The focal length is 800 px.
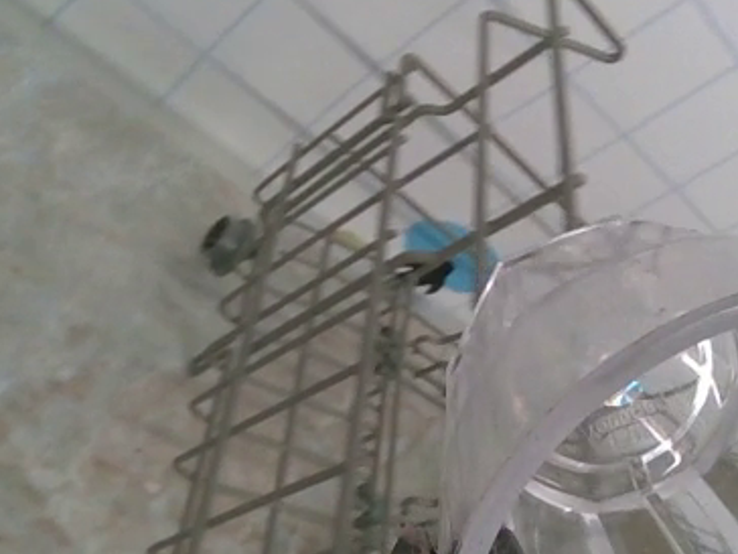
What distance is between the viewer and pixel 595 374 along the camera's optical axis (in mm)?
84

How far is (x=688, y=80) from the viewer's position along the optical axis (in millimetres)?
480

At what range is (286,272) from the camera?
1.664 feet

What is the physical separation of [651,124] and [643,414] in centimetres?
37.1

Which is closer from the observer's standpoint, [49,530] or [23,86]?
[49,530]

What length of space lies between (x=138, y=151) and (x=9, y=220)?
9.8 centimetres

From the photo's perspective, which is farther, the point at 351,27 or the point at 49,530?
the point at 351,27

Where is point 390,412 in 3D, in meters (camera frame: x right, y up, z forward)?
(0.015, -0.088, 0.515)

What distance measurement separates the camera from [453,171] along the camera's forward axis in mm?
552

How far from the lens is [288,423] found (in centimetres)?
45.2

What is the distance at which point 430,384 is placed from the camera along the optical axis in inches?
22.06

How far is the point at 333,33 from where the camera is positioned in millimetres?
479

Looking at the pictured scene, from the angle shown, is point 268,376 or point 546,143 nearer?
point 268,376

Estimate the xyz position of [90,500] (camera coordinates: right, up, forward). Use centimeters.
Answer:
(-12.0, -9.7, 35.4)

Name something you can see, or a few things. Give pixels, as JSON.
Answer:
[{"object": "clear cup", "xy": [712, 475]}]

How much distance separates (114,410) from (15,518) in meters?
0.067

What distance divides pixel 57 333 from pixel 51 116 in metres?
0.126

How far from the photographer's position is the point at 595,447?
7.09 inches
